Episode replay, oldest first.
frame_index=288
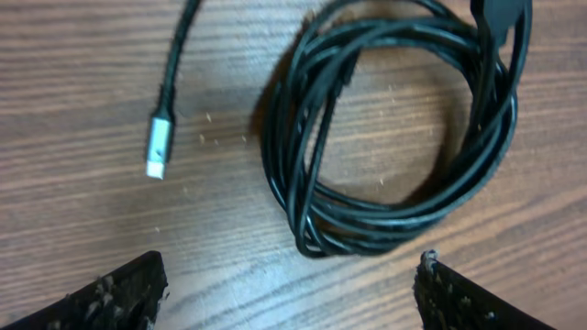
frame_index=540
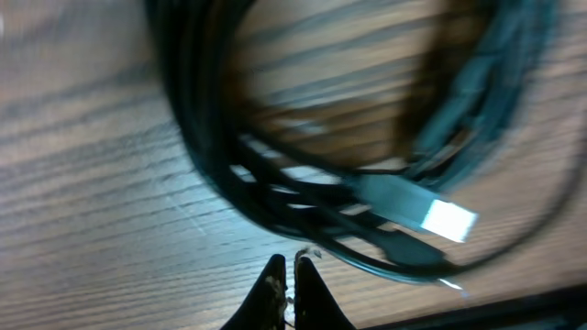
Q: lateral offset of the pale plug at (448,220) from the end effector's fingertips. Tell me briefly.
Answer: Something like 5.7 centimetres right.
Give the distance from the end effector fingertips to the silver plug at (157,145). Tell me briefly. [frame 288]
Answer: 8.7 centimetres away.
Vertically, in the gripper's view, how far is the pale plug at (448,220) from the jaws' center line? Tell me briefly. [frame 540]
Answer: 0.6 centimetres up in the wrist view.
